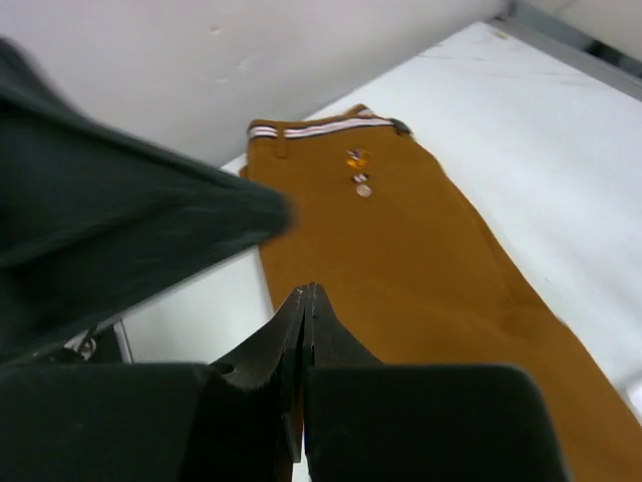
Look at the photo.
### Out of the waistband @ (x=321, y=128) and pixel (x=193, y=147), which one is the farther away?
Pixel (x=193, y=147)

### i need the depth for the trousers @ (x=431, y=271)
39.1 centimetres

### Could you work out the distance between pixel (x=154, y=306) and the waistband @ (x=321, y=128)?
30.8 centimetres

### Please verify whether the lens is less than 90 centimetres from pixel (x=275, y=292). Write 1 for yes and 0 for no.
1

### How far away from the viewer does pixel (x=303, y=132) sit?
51.4 centimetres

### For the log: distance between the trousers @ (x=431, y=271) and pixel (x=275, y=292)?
15.9 centimetres

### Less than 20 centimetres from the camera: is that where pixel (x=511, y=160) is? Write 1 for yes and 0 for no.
0

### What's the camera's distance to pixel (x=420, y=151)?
48.9 centimetres

